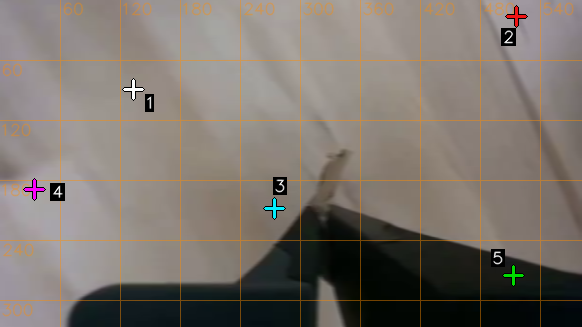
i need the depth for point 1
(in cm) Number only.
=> 13.2
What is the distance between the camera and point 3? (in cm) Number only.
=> 13.9
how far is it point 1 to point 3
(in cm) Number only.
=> 8.0
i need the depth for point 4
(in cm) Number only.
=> 13.3
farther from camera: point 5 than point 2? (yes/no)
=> No
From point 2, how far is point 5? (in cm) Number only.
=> 14.0
